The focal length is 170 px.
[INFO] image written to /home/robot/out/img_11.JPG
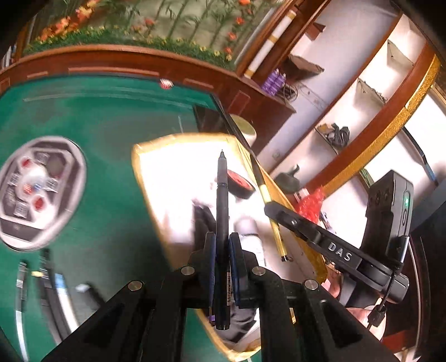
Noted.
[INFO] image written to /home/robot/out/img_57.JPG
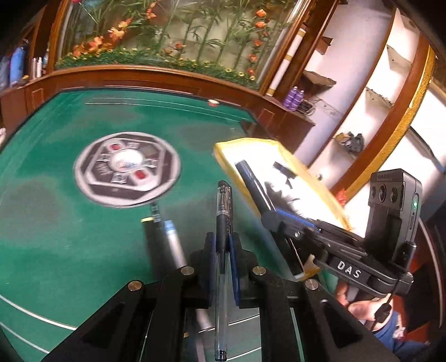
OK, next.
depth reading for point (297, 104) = 123.6 centimeters
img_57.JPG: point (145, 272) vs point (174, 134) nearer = point (145, 272)
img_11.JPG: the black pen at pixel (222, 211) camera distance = 13.3 centimeters
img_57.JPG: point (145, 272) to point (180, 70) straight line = 129.7 centimeters
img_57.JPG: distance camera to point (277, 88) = 135.7 centimeters
